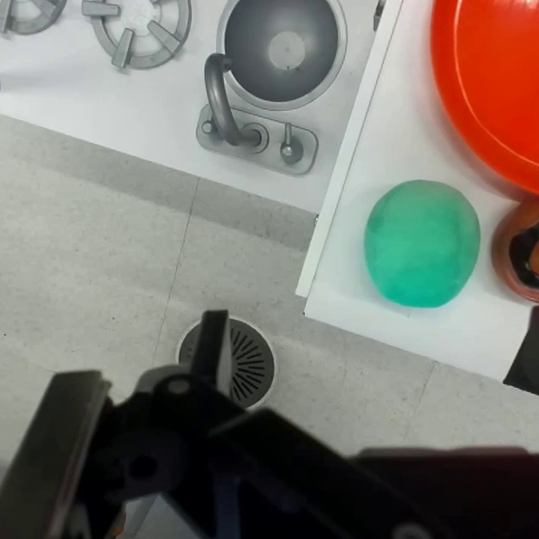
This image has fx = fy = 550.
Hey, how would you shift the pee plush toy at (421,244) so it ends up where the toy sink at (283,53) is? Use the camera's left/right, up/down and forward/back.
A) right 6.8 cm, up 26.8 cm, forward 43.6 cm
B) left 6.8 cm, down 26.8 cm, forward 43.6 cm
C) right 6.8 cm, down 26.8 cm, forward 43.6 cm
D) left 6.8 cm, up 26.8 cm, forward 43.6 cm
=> D) left 6.8 cm, up 26.8 cm, forward 43.6 cm
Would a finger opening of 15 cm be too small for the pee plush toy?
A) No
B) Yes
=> A) No
